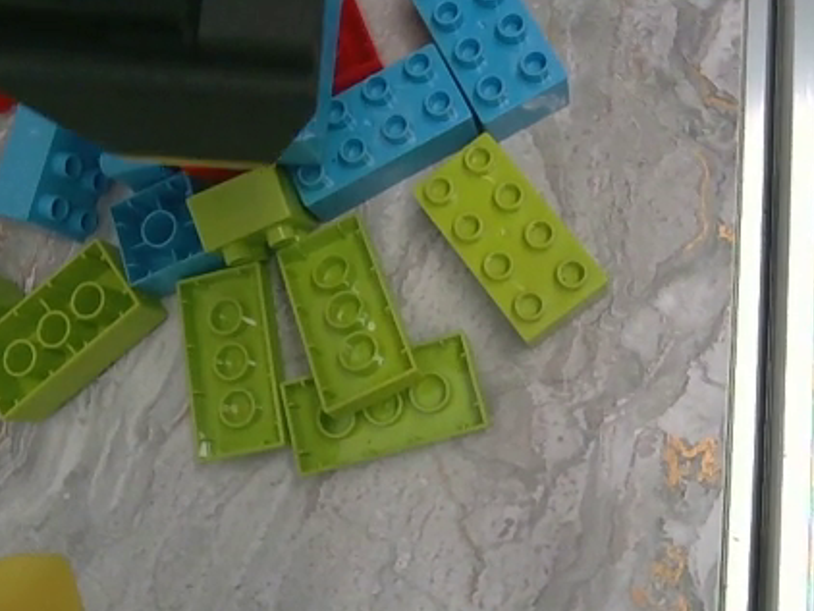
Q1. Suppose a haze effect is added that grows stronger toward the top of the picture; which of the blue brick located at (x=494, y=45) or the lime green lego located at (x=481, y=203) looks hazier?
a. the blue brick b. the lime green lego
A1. a. the blue brick

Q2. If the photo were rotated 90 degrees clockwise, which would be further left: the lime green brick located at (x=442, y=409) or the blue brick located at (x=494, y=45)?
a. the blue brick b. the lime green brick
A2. b. the lime green brick

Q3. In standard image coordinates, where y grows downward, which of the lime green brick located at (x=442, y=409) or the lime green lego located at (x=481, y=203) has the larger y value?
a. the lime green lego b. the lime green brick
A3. b. the lime green brick

